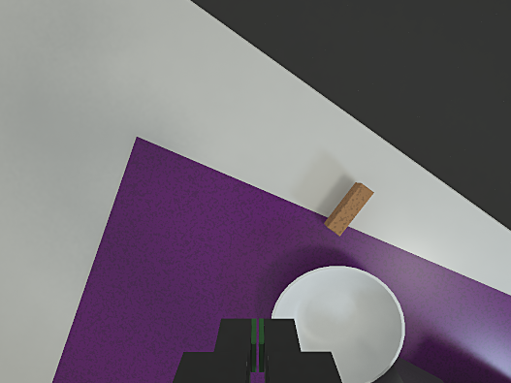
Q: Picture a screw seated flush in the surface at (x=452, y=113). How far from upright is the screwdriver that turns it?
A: ~0°
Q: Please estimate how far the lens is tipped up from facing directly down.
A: ~6°
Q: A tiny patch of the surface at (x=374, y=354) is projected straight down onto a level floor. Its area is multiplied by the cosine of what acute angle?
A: ~51°
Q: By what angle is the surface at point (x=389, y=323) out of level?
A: ~53°
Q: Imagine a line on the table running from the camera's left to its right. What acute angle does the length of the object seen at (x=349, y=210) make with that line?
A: ~54°
